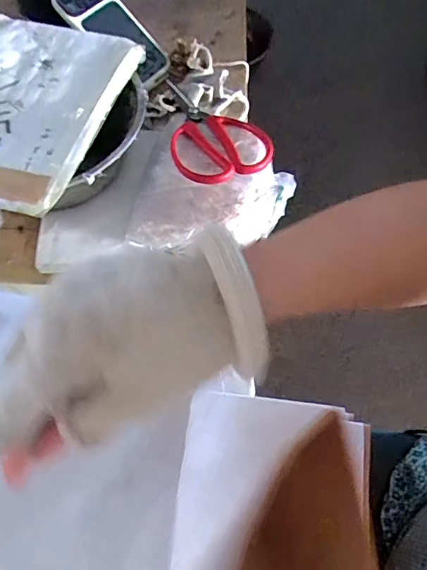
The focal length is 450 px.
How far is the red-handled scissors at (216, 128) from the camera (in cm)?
46.8
